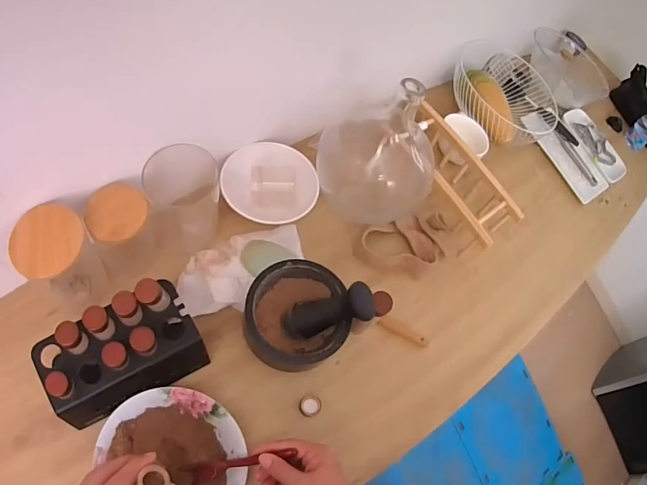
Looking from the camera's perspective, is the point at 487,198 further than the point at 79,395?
Yes

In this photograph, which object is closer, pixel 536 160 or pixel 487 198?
pixel 487 198

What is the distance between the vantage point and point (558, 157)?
0.957 metres

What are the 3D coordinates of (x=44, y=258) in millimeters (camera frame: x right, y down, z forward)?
(-323, 11, 448)

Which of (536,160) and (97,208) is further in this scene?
(536,160)

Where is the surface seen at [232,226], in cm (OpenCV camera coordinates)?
(-14.0, -2.6, 68.4)

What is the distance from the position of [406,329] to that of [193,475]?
0.373 metres

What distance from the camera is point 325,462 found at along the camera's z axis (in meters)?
0.455

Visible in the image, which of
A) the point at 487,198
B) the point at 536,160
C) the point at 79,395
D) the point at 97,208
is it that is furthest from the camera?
the point at 536,160

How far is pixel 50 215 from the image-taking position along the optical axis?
1.538 ft

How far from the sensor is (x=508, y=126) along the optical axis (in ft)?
2.737

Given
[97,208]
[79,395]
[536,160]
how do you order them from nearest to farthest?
[79,395]
[97,208]
[536,160]

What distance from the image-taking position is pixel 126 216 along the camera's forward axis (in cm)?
53.1

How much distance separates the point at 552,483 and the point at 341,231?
122.7 centimetres

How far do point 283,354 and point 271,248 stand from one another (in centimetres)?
19.4

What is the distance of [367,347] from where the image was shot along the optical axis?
646 mm

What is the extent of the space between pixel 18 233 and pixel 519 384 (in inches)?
56.70

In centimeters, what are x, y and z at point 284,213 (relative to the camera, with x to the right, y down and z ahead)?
(-5.9, -4.4, 68.2)

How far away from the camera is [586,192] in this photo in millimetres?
928

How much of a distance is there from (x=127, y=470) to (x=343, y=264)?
455 mm

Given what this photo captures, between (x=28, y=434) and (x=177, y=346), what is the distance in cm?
26.7

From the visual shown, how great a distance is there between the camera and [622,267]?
157.7cm

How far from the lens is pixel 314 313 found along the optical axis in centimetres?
54.7
